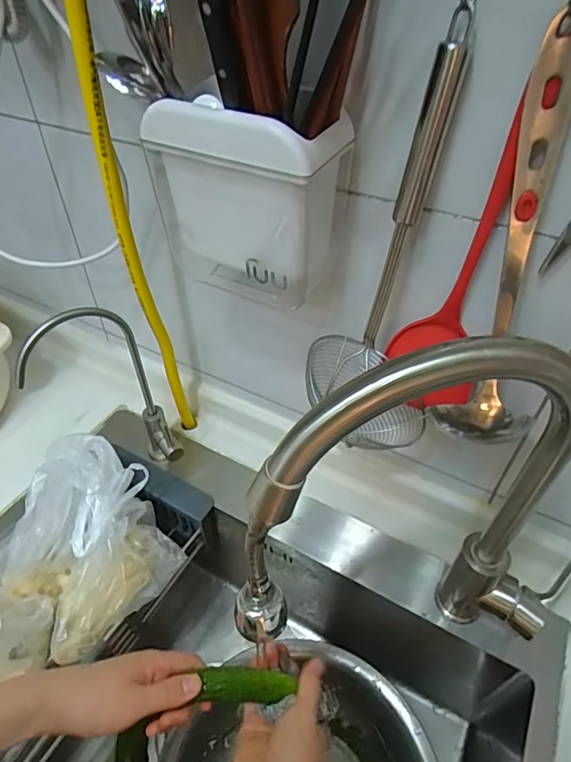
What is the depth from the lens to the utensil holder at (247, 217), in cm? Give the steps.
Edges: (140, 140), (354, 140)
Physical size parallel to the image plane ≈ 18.2 cm
Size in the image = 354 - 140 = 214 px
Focal length ≈ 480 px
Distance = focal length · physical size / size in the image = 480 · 18.2 / 214 = 40.8 cm
